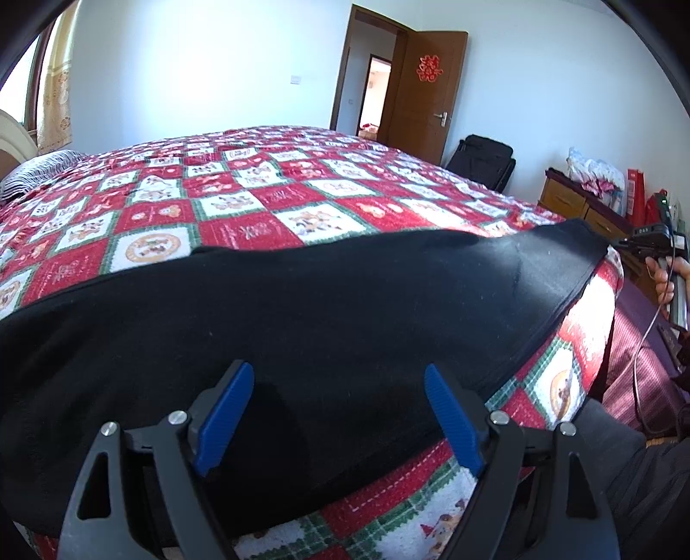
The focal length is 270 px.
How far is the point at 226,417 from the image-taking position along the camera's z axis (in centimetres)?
7.7

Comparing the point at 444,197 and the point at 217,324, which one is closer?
the point at 217,324

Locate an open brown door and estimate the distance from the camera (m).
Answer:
(424, 95), 2.047 m

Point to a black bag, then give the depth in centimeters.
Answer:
[480, 162], 186.2 centimeters

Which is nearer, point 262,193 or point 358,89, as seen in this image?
point 262,193

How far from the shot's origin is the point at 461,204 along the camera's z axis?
449mm

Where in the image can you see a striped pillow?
(39, 172)

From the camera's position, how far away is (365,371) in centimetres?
13.2

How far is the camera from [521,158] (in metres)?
1.627

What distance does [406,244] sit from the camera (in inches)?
8.86

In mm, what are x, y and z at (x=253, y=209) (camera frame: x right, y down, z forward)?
(-96, -98, 285)

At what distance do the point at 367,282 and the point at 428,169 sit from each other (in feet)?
2.329

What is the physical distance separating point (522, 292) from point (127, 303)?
0.328 m

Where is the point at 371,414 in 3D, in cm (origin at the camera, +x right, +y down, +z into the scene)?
(1.6, 5.8, 11.7)

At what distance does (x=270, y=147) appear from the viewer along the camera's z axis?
643 mm

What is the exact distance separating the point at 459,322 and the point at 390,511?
13.2 cm

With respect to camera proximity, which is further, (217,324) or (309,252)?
(309,252)

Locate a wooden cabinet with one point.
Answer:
(577, 207)

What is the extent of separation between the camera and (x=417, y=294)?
0.186 meters

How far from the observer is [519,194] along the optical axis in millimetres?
1764

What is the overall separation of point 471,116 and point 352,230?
261.2 centimetres
